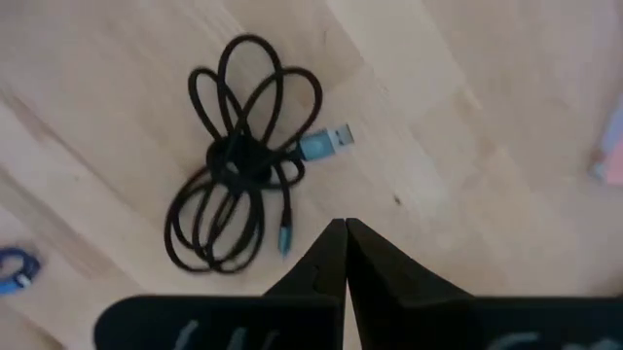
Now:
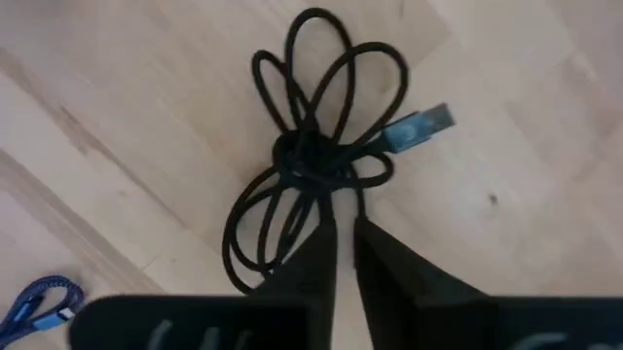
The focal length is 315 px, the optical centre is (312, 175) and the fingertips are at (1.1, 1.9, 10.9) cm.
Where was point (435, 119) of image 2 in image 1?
[339, 137]
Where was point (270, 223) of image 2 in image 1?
[203, 211]
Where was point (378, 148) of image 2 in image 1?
[296, 155]
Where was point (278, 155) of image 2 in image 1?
[210, 157]
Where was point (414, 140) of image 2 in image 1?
[322, 153]
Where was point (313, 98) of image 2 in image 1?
[245, 107]
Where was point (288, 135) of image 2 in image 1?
[219, 141]
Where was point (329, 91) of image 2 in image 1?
[259, 102]
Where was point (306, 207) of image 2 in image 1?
[234, 200]
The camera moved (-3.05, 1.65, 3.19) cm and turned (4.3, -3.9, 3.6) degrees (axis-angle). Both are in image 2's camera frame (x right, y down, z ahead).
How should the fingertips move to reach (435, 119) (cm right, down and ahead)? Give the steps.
In image 1: (339, 137)
Lens distortion: small
Without the rotation = (339, 137) rotated by (-4.3, 3.9, -3.6) degrees = (359, 158)
Parallax in x = 359 − 435 = -76 px
Pixels from centre = 359 − 312 = 47 px
Depth = (focal length × move right − pixels from centre × move ahead) ÷ parallax = (315 × (-3.05) − 47 × 3.19) ÷ (-76) = (-960.75 − 149.93) ÷ (-76) = -1110.68 ÷ (-76) = 14.6 cm
Right of the camera = (x − centre x) × depth ÷ focal length = (435 − 312) × 14.6 ÷ 315 = 5.7 cm
Down from the camera = (y − centre y) × depth ÷ focal length = (119 − 175) × 14.6 ÷ 315 = -2.6 cm
Offset = (right, down, depth) − fingertips = (5.7, -2.6, 14.6) − (1.1, 1.9, 10.9) = (4.6, -4.5, 3.7) cm
Would closing now pinch that exact spot? no
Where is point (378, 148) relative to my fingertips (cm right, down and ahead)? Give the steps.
In image 1: (296, 155)
Lens distortion: small
Without the rotation = (296, 155) rotated by (-4.3, 3.9, -3.6) degrees = (317, 179)
Parallax in x = 317 − 378 = -61 px
Pixels from centre = 317 − 312 = 5 px
Depth = (focal length × move right − pixels from centre × move ahead) ÷ parallax = (315 × (-3.05) − 5 × 3.19) ÷ (-61) = (-960.75 − 15.95) ÷ (-61) = -976.7 ÷ (-61) = 16.0 cm
Right of the camera = (x − centre x) × depth ÷ focal length = (378 − 312) × 16.0 ÷ 315 = 3.4 cm
Down from the camera = (y − centre y) × depth ÷ focal length = (148 − 175) × 16.0 ÷ 315 = -1.4 cm
Offset = (right, down, depth) − fingertips = (3.4, -1.4, 16.0) − (1.1, 1.9, 10.9) = (2.3, -3.3, 5.1) cm
Would closing now pinch that exact spot? no
